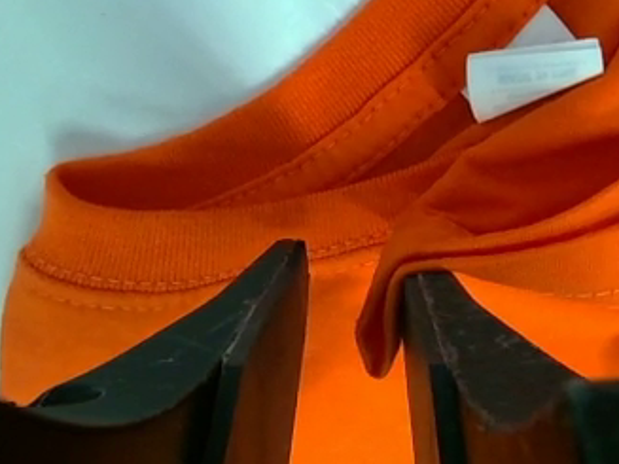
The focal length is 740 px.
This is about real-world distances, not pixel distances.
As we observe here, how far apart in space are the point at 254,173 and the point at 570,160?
6.7 cm

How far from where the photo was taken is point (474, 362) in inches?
3.36

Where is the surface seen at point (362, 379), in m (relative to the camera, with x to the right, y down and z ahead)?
(0.013, 0.035, 0.182)

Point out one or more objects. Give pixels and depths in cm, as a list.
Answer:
- collar (392, 52): 14.8 cm

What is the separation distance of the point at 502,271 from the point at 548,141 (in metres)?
0.028

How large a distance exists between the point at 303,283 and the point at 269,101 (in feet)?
0.126

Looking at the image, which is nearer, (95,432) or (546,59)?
(95,432)

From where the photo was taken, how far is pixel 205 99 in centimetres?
15.7

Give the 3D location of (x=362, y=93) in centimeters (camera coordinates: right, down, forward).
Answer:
(1.1, -2.9, 15.2)

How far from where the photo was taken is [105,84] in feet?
0.510

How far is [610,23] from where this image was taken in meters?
0.134

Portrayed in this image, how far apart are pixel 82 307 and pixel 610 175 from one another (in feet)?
0.374

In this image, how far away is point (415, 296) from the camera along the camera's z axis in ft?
0.382

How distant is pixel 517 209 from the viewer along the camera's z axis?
0.150 meters

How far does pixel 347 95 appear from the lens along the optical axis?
6.02 inches

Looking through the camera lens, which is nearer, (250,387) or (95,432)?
(95,432)

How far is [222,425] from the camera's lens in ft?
0.262

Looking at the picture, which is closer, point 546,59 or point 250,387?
point 250,387
